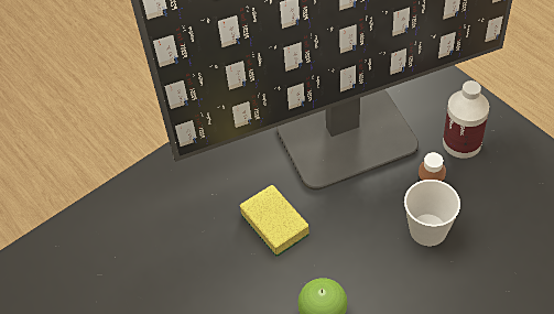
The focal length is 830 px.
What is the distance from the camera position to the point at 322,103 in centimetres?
137.6

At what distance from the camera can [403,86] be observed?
1.549 meters

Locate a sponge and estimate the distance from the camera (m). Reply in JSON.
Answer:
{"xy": [274, 220], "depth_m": 1.354}

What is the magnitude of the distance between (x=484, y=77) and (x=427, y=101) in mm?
1175

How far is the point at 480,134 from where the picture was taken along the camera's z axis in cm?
140.2

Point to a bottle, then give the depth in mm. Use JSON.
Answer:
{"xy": [466, 121], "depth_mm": 1362}

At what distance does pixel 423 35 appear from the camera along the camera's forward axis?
4.405 ft

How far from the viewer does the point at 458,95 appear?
136.6 centimetres

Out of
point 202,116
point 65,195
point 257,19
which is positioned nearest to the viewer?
point 257,19

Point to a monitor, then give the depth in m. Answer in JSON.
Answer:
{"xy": [334, 24], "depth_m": 1.244}

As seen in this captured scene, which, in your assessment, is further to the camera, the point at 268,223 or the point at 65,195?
the point at 65,195

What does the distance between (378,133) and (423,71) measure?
0.141 m

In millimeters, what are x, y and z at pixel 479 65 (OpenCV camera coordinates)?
(657, -296, 2656)

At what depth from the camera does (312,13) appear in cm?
120.9

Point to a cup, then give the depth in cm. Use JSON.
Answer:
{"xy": [431, 209], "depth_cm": 136.5}

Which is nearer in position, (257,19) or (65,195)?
(257,19)

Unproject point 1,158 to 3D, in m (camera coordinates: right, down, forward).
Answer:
(-0.816, 0.002, 2.556)

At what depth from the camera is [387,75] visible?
4.546 ft

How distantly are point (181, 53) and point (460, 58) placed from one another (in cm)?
52.2

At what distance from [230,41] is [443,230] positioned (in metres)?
0.442

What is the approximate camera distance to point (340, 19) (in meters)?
1.240
